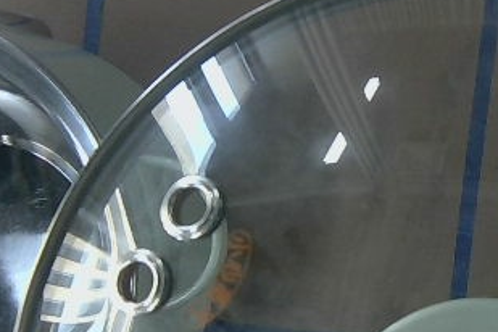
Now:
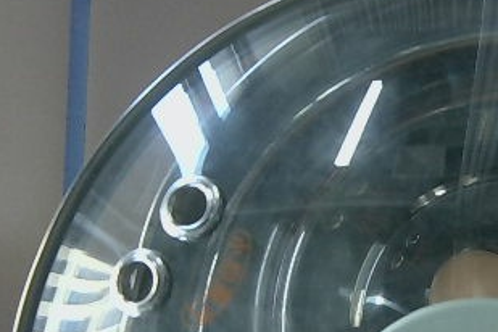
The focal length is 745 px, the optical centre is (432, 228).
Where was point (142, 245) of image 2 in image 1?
moved
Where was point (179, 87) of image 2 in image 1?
moved
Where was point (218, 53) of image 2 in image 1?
moved
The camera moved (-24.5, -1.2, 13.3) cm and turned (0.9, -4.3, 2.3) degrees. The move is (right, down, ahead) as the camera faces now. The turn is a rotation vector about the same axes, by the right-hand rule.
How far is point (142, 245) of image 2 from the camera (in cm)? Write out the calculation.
Match in image 1: it moved, so can't triangulate
Depth ≈ 21.5 cm
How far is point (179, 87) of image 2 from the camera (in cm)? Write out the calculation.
Match in image 1: it moved, so can't triangulate
Depth ≈ 20.2 cm
